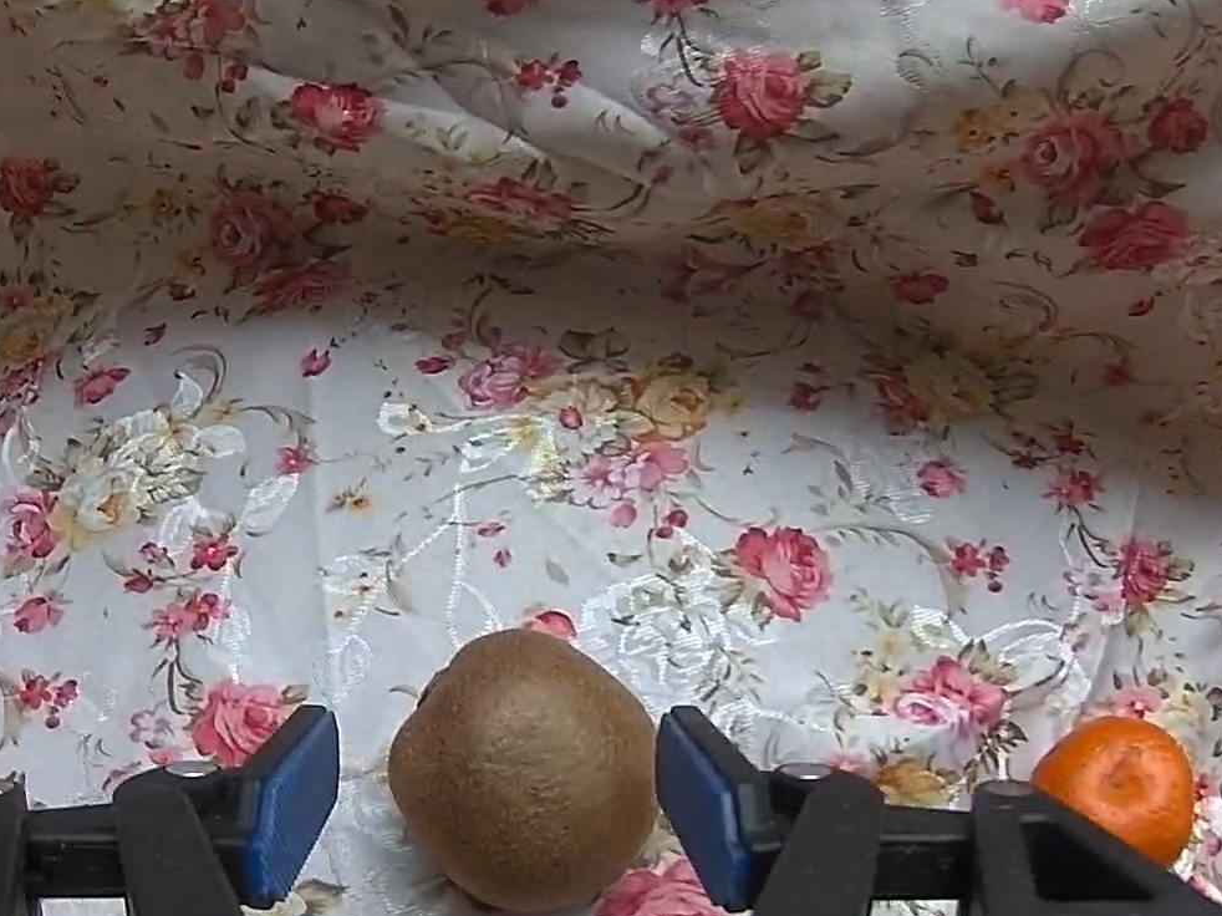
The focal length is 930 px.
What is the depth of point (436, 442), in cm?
24.4
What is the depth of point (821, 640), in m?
0.213
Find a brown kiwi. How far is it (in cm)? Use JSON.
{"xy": [524, 773], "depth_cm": 16.4}
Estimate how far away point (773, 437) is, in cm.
24.0
